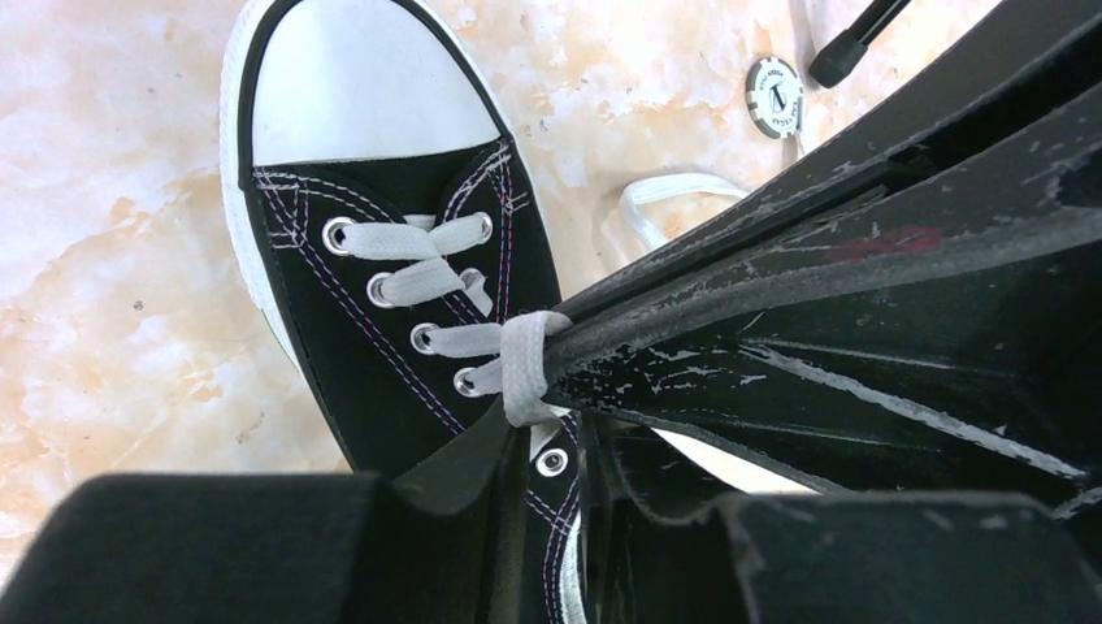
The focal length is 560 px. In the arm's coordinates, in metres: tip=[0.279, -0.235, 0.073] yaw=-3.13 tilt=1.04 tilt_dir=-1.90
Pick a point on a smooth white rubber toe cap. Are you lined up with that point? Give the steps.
Smooth white rubber toe cap: pixel (365, 90)
Going straight down, the gripper lands at: (560, 385)
Offset right in the image: about -0.049 m
Offset up in the image: about 0.076 m
Image right, in the arm's axes = (cos(yaw), sin(yaw)) = (cos(-3.13), sin(-3.13)) = (-1.000, -0.012)
Image up, in the arm's axes = (-sin(yaw), cos(yaw)) = (0.012, -1.000)
Move = offset right * image right + offset up * image up = -0.049 * (-1.000, -0.012) + 0.076 * (0.012, -1.000) = (0.050, -0.075) m
New position = tip + move = (0.279, -0.235) + (0.050, -0.075) = (0.329, -0.310) m
Length of the move = sqrt(0.050^2 + (-0.075)^2) = 0.090 m
Lined up (within 0.02 m)? 0.090 >= 0.02, so no
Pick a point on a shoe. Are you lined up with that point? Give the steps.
Shoe: pixel (387, 233)
Going straight down, the gripper lands at: (560, 385)
Offset right in the image: about -0.044 m
Offset up in the image: about 0.038 m
Image right, in the arm's axes = (cos(yaw), sin(yaw)) = (cos(-3.13), sin(-3.13)) = (-1.000, -0.012)
Image up, in the arm's axes = (-sin(yaw), cos(yaw)) = (0.012, -1.000)
Move = offset right * image right + offset up * image up = -0.044 * (-1.000, -0.012) + 0.038 * (0.012, -1.000) = (0.044, -0.037) m
New position = tip + move = (0.279, -0.235) + (0.044, -0.037) = (0.323, -0.272) m
Length of the move = sqrt(0.044^2 + (-0.037)^2) = 0.057 m
Lined up (within 0.02 m)? 0.057 >= 0.02, so no
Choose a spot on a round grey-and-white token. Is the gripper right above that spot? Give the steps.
Round grey-and-white token: pixel (775, 90)
Going straight down, the gripper lands at: (560, 385)
Offset right in the image: about 0.151 m
Offset up in the image: about 0.138 m
Image right, in the arm's axes = (cos(yaw), sin(yaw)) = (cos(-3.13), sin(-3.13)) = (-1.000, -0.012)
Image up, in the arm's axes = (-sin(yaw), cos(yaw)) = (0.012, -1.000)
Move = offset right * image right + offset up * image up = 0.151 * (-1.000, -0.012) + 0.138 * (0.012, -1.000) = (-0.149, -0.140) m
New position = tip + move = (0.279, -0.235) + (-0.149, -0.140) = (0.130, -0.375) m
Length of the move = sqrt((-0.149)^2 + (-0.140)^2) = 0.204 m
Lined up (within 0.02 m)? 0.204 >= 0.02, so no
